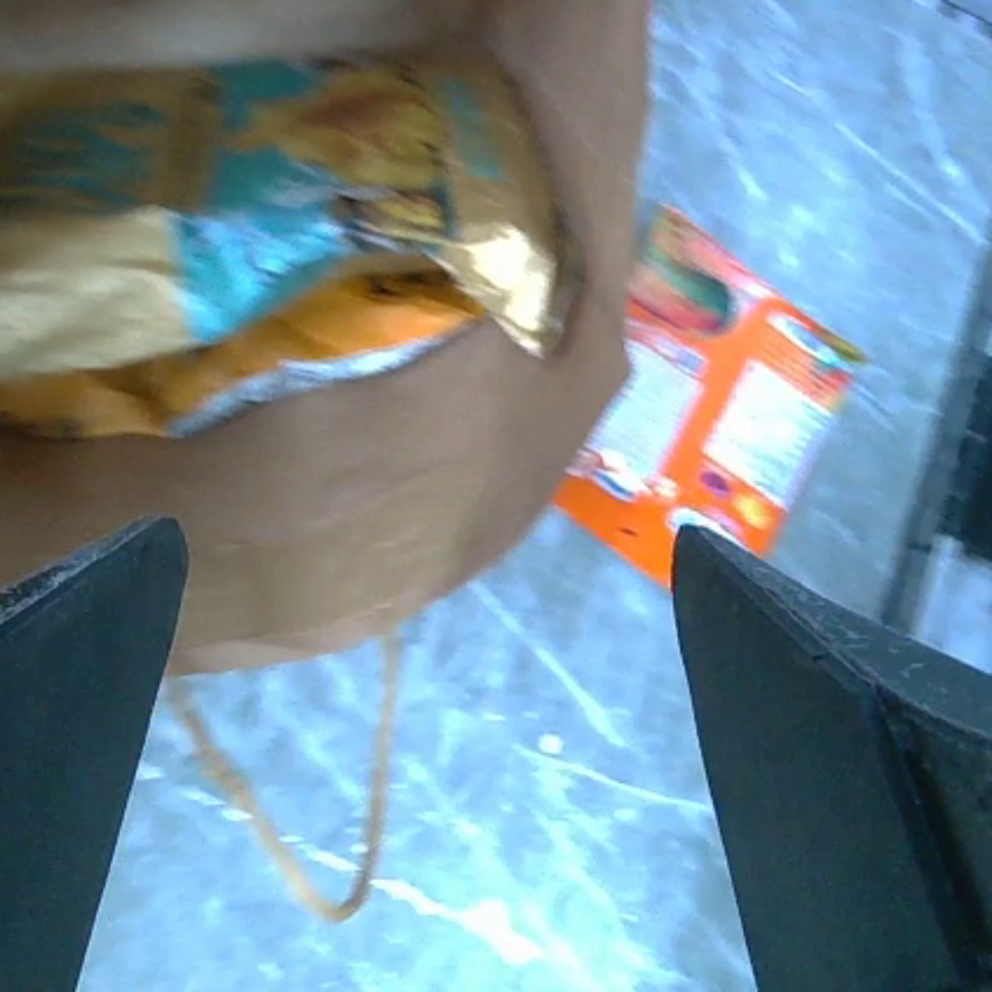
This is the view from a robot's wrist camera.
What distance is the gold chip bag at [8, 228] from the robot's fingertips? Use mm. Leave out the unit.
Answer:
226
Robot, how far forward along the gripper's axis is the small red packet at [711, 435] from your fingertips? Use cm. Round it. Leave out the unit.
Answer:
21
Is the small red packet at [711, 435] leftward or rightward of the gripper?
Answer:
right
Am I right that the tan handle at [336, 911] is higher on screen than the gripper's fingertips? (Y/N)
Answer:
N.
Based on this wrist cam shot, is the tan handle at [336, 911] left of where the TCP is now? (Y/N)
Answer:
Y.
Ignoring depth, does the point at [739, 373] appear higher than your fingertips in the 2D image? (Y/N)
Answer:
Y.
